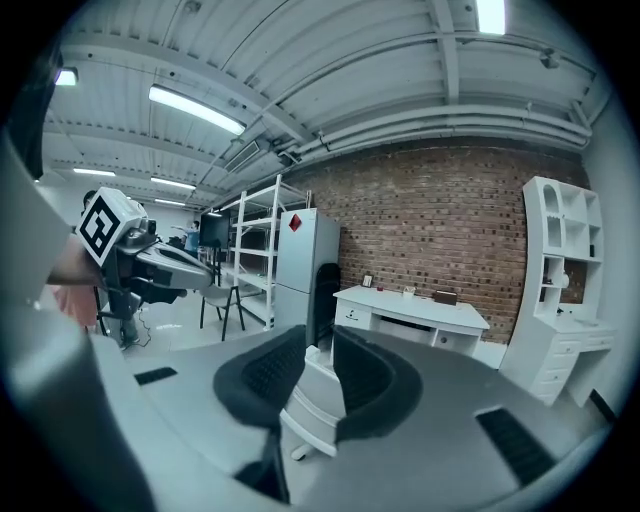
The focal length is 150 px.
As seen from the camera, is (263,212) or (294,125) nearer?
(294,125)

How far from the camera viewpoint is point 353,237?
5.936 feet

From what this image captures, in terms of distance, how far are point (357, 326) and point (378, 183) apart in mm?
1559

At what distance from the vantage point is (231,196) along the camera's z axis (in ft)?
12.506

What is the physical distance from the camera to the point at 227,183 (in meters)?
3.695

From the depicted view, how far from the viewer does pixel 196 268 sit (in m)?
0.166

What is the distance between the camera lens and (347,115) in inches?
59.95

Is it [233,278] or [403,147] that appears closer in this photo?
[403,147]

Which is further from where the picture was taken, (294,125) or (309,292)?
(294,125)

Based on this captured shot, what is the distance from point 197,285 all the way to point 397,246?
5.495ft

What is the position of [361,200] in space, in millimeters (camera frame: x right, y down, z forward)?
(529, -652, 1751)

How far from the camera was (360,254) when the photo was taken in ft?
5.746

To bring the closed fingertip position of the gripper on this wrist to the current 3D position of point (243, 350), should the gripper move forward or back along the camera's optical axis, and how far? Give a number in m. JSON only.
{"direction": "back", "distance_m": 0.048}

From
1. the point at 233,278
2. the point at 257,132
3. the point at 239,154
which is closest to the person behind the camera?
the point at 257,132

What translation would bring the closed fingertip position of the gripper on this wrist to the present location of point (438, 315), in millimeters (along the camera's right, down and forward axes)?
(848, 379, 742)

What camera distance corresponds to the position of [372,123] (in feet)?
4.062

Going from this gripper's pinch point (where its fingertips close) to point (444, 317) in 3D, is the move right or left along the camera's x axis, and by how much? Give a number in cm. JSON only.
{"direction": "right", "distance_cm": 86.8}

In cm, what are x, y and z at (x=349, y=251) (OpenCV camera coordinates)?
(38.7, -2.9, 183.9)

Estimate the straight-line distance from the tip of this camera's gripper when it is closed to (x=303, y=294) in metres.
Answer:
1.409

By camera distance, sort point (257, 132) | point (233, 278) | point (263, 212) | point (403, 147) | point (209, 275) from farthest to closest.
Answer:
point (233, 278), point (263, 212), point (257, 132), point (403, 147), point (209, 275)

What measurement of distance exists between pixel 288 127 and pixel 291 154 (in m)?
0.450

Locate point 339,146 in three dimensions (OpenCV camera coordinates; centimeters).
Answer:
(27.0, -135.8, 166.7)

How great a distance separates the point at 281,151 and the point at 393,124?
5.347ft

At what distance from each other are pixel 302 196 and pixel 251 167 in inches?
52.89

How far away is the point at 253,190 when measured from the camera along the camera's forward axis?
3.170 metres

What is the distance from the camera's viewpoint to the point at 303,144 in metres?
1.902

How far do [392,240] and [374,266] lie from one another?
1.153 feet
